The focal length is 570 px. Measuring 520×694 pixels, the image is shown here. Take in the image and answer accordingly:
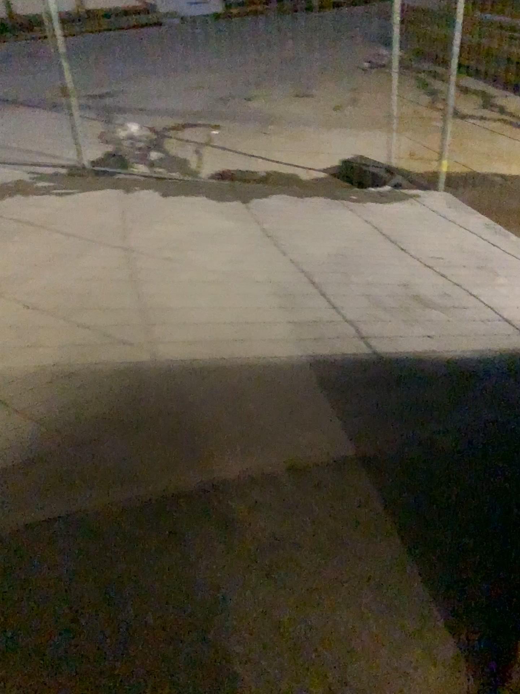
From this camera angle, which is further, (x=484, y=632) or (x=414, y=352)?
(x=414, y=352)

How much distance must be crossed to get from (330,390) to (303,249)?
1510mm

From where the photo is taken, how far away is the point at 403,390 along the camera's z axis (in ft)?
7.21

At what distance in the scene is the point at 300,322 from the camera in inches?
108

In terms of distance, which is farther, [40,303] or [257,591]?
[40,303]

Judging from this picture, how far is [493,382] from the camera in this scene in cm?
217

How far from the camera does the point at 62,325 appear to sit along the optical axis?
300 cm

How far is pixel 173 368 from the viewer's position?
2.51 m

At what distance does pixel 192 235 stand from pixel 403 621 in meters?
3.05

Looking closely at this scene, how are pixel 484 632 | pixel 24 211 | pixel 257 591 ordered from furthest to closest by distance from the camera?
pixel 24 211, pixel 257 591, pixel 484 632

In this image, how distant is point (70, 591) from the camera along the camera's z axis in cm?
156

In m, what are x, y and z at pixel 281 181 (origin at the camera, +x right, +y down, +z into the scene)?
(0.19, -1.30, 4.72)

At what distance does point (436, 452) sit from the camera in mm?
1888

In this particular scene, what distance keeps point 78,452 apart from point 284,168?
332 cm

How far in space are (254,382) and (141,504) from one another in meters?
0.74

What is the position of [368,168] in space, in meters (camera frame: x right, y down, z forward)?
(0.83, -1.30, 4.35)

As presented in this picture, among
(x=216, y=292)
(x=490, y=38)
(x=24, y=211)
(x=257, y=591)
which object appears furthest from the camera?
(x=24, y=211)

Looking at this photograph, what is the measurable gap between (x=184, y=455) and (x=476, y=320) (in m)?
1.47

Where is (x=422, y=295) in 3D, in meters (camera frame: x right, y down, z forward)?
(0.82, -0.22, 2.86)

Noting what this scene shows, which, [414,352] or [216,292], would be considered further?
[216,292]

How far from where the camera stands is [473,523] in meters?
1.64

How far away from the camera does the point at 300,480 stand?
72.5 inches

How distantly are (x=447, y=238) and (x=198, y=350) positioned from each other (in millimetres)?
1767
